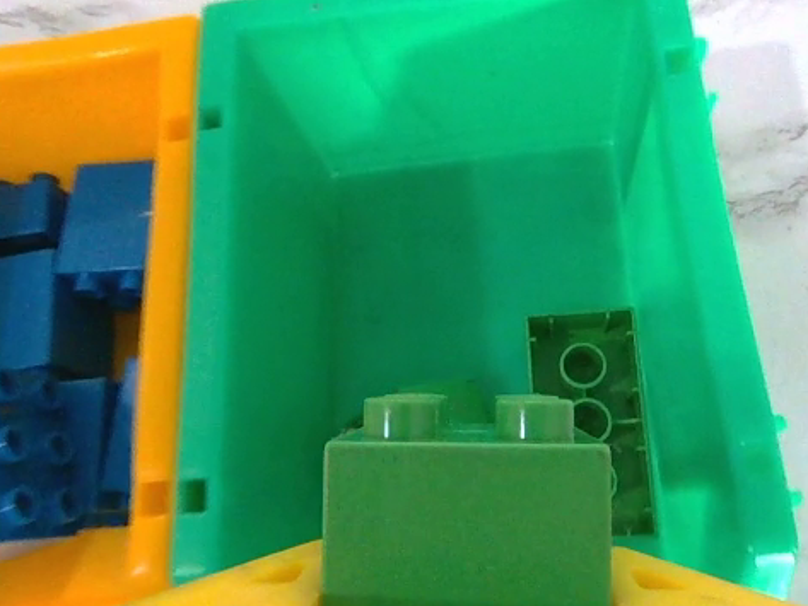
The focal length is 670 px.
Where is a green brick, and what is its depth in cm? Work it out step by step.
Pixel: (467, 545)
Opposite edges: (323, 559), (610, 559)
Apparent span = 610 - 323 = 287 px
Actual span ≈ 3.1 cm
Distance from the camera = focal length * actual span / apparent span = 670 * 3.1 / 287 = 7.2 cm
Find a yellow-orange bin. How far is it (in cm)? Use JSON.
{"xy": [57, 93], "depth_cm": 18.7}
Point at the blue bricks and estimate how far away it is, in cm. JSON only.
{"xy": [31, 359], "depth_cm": 20.2}
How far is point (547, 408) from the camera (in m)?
0.079
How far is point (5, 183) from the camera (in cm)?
22.6
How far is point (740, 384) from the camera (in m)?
0.131
